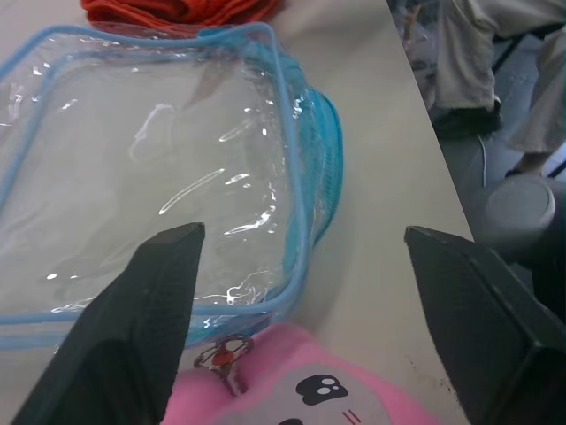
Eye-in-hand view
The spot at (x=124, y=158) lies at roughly 23.7 cm from the camera.
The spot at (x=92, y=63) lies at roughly 30.0 cm from the camera.
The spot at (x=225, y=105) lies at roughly 26.1 cm from the camera.
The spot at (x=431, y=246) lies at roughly 8.5 cm from the camera.
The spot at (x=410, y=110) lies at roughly 26.5 cm from the camera.
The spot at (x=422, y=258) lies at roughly 9.0 cm from the camera.
